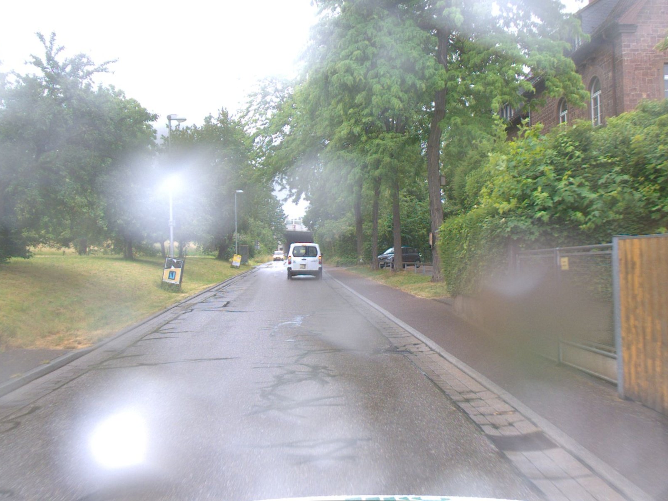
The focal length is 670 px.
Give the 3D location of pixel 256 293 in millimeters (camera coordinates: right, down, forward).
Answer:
(-2729, 1463, 24060)

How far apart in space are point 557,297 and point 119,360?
6.66 meters

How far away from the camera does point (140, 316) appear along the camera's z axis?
54.1 ft

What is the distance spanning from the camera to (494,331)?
11.5 meters

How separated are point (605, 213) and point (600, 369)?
319cm

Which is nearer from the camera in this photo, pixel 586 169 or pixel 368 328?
pixel 586 169

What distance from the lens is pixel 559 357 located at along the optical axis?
28.0ft

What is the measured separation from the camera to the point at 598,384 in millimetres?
7246

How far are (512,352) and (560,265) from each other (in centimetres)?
171

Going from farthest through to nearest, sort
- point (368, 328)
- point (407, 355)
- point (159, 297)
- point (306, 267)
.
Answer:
point (306, 267) > point (159, 297) > point (368, 328) > point (407, 355)

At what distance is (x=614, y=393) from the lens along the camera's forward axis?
6.81 m

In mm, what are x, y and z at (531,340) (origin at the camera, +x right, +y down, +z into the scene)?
(2872, 1247, 9688)

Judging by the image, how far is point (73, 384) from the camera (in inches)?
335

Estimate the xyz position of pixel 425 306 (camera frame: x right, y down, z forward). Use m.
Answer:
(2.24, 1.30, 16.52)

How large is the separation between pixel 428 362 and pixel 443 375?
2.74ft

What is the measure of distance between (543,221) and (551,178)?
25.6 inches

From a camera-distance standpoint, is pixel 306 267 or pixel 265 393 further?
pixel 306 267

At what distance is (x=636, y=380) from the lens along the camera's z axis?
642cm

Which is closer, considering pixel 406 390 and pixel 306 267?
pixel 406 390

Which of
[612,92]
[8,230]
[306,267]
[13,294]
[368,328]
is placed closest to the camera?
[368,328]

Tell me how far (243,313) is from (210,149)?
47916mm

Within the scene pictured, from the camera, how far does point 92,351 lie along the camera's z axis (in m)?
11.3

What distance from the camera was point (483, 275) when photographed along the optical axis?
38.6 feet
